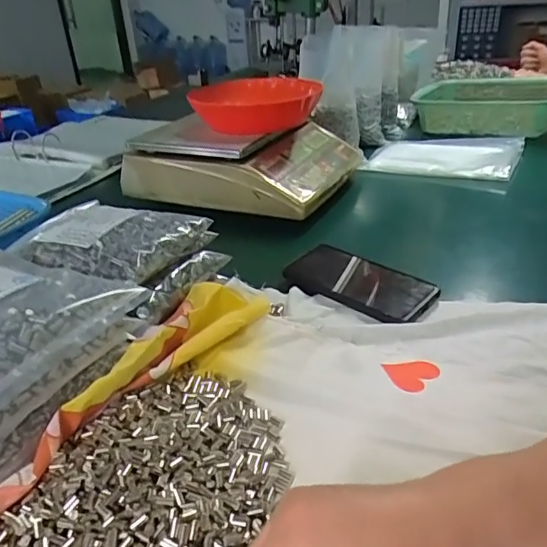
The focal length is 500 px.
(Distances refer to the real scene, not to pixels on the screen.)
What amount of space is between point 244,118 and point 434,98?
19.49 inches

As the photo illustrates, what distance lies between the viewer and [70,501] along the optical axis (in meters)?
0.31

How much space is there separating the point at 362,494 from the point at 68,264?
1.145 feet

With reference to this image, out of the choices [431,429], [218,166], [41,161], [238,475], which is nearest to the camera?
[238,475]

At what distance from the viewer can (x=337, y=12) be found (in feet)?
5.39

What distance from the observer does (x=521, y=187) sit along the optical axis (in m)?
1.02

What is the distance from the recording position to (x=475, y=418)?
0.39m

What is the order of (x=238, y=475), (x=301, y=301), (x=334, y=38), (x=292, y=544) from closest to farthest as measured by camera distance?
1. (x=292, y=544)
2. (x=238, y=475)
3. (x=301, y=301)
4. (x=334, y=38)

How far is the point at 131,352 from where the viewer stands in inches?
15.96

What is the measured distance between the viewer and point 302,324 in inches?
19.14

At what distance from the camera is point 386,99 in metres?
1.07

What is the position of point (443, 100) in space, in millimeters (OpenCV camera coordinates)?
(351, -359, 1041)

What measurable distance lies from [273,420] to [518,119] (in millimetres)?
818

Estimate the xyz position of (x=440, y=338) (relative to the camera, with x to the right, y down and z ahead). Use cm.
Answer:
(15.6, 6.1, 46.9)

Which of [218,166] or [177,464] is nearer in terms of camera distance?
[177,464]

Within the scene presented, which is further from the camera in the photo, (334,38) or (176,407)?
(334,38)

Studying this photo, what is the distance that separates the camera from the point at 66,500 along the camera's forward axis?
1.046 ft

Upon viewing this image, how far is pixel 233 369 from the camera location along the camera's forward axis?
0.45 meters

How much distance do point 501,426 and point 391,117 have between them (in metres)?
0.86

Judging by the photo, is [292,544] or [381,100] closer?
[292,544]

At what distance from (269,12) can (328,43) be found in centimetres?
67.7

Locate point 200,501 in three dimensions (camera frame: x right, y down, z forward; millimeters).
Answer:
(-46, 145, 320)

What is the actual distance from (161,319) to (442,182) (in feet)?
1.86
